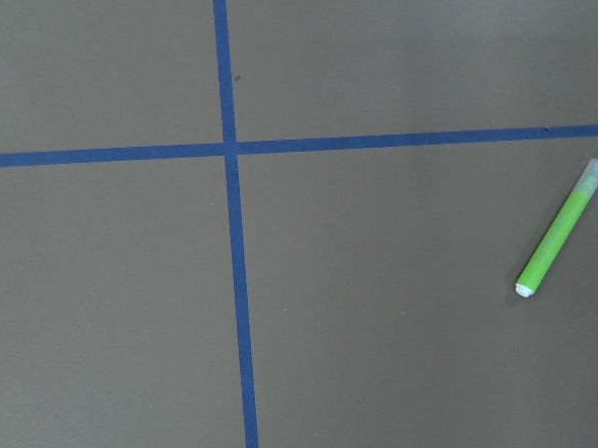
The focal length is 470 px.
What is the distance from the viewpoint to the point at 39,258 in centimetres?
35.6

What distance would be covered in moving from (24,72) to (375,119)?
273 mm

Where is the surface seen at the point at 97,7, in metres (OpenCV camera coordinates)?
(-0.155, -0.166, 0.364)

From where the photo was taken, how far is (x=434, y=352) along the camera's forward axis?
38.8 cm

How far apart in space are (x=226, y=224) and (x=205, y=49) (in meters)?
0.139

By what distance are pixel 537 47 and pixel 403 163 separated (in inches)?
6.20

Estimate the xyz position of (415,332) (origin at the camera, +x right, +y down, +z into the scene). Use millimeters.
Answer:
(96, 90, 387)

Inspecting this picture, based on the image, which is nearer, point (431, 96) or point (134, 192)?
point (134, 192)

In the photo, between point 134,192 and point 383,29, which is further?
point 383,29

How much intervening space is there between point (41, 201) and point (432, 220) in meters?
0.308

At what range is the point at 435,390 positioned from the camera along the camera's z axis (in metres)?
0.388

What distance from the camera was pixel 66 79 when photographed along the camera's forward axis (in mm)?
360

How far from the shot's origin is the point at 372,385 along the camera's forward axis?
0.382 metres

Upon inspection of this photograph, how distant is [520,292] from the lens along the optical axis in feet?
1.264

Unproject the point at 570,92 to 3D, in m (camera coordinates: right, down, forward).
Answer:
(0.235, -0.114, 0.405)

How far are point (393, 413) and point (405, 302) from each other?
91 mm

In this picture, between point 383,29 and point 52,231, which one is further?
point 383,29

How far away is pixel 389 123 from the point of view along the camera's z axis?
0.387 m

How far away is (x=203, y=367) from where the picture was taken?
1.207 ft

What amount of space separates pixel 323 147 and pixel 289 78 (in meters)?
0.061

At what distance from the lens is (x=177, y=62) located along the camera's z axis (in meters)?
0.369
